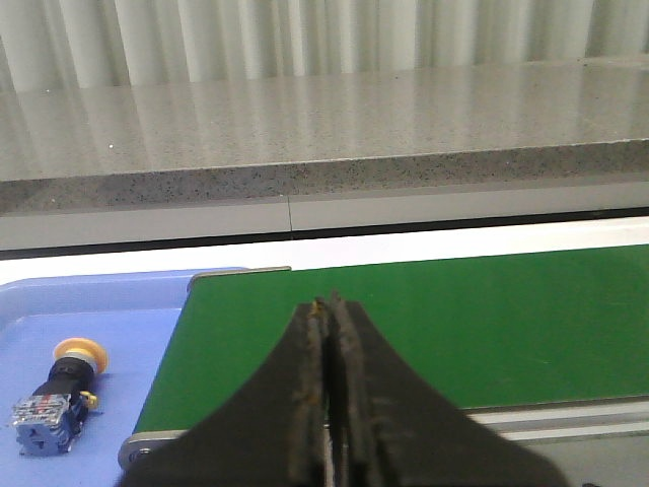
Input: Work out how far the point at (x=277, y=151) is from the camera's viewpoint.
Options: 58.3 centimeters | 19.4 centimeters | 33.6 centimeters | 100.9 centimeters
Output: 58.3 centimeters
Input: So which is further, the point at (x=462, y=227) or the point at (x=253, y=376)?
Options: the point at (x=462, y=227) | the point at (x=253, y=376)
Output: the point at (x=462, y=227)
Input: From the camera's point of view, is the point at (x=133, y=245) more than 30 centimeters away?
Options: Yes | No
Output: Yes
Input: Relative to the camera, is the point at (x=270, y=46) nearer than the point at (x=81, y=388)?
Options: No | Yes
Output: No
Input: From where this photo was taken, how far away is the point at (x=417, y=196)?
Options: 56.9 centimeters | 28.4 centimeters
Output: 56.9 centimeters
